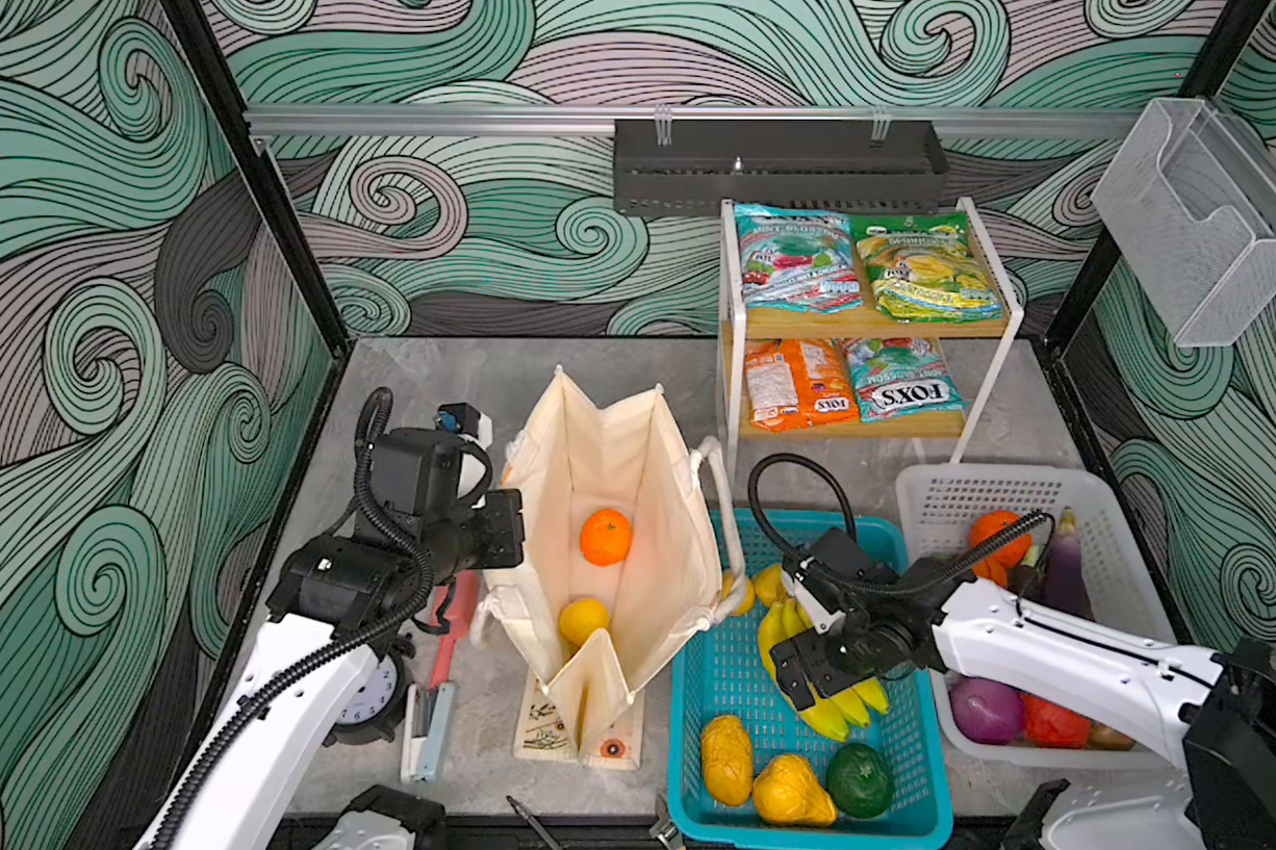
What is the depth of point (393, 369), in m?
1.206
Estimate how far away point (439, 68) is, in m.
0.933
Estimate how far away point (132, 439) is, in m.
0.805
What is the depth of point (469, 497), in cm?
62.8
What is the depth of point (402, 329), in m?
1.265
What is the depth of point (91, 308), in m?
0.740
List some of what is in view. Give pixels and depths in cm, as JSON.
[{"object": "pink green candy bag", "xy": [804, 260], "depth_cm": 79.6}, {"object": "orange Fox's candy bag", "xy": [793, 383], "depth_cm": 93.5}, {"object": "teal Fox's candy bag", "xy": [879, 365], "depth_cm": 94.7}, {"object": "white wooden shelf rack", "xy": [832, 325], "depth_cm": 78.9}]
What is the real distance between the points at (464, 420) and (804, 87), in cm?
61.8
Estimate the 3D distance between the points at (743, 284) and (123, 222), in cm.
65.0
